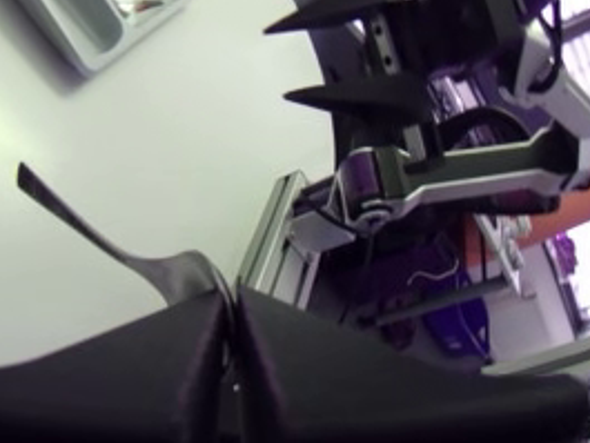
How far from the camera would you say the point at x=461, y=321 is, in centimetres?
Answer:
284.1 cm
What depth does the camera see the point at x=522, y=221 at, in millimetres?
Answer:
2137 mm
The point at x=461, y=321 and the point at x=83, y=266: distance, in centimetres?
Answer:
277.0 cm
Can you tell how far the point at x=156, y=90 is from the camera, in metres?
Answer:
0.537 m
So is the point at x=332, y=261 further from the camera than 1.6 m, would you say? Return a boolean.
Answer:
true
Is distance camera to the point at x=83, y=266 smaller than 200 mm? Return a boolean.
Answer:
false
